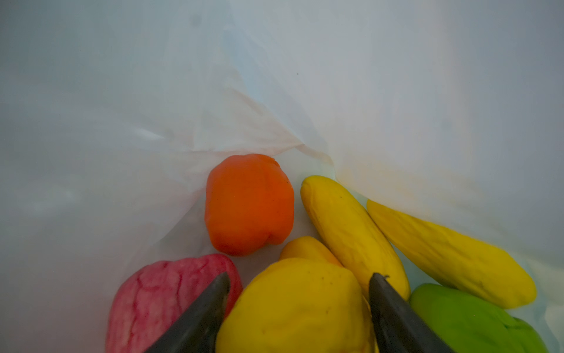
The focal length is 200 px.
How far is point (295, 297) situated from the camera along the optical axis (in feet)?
0.256

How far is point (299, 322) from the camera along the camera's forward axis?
2.88 inches

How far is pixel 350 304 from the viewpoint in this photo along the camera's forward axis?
8.4 centimetres

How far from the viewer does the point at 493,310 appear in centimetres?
12.1

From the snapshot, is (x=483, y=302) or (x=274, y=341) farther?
(x=483, y=302)

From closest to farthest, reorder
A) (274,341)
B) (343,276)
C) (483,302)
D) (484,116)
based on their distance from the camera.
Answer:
(274,341)
(343,276)
(483,302)
(484,116)

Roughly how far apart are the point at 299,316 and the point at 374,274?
3.9cm

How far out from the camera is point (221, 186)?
5.16 inches

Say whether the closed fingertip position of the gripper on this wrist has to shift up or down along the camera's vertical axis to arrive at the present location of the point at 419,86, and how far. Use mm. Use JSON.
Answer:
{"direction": "up", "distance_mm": 159}

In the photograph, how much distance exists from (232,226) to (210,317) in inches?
2.10

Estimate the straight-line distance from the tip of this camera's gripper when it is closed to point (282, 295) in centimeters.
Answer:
1.7

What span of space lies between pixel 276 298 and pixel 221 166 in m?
0.097

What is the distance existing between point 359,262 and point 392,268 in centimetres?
2.4

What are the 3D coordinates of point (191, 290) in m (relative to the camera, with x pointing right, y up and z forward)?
(-0.055, -0.058, 0.101)

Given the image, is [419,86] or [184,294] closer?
[184,294]

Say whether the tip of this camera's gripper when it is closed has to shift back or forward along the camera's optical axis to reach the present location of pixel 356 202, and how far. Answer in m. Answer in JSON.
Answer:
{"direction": "forward", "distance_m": 0.077}

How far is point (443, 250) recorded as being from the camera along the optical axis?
140 mm

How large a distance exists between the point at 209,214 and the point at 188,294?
44 millimetres

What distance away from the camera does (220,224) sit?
0.407ft

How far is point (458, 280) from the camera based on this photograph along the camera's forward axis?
13.7 cm

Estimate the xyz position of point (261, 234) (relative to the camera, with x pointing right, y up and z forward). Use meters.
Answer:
(-0.023, -0.039, 0.129)

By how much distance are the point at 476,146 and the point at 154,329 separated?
35.4 cm

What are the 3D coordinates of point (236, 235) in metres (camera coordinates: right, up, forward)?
(-0.038, -0.038, 0.123)

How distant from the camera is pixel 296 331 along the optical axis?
7.1cm

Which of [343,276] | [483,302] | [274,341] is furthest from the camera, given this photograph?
[483,302]

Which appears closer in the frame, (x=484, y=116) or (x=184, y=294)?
(x=184, y=294)

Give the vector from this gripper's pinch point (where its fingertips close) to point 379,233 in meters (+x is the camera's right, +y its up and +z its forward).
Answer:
(0.066, 0.003, 0.063)
